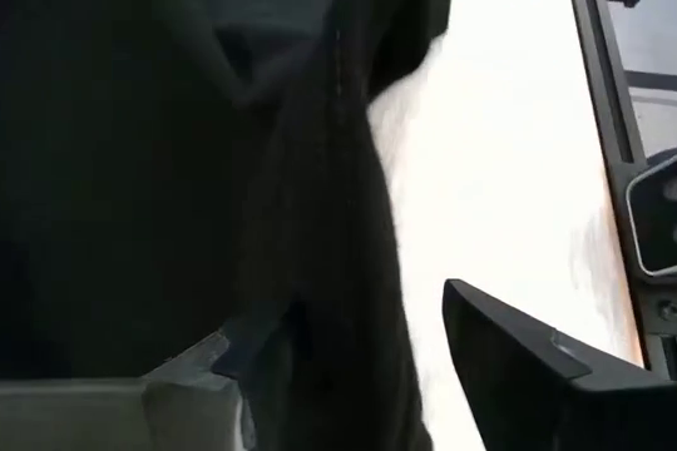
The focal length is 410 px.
Distance between end-effector fingertips and the black garment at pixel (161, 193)?
A. 11.9 centimeters B. 7.5 centimeters
A
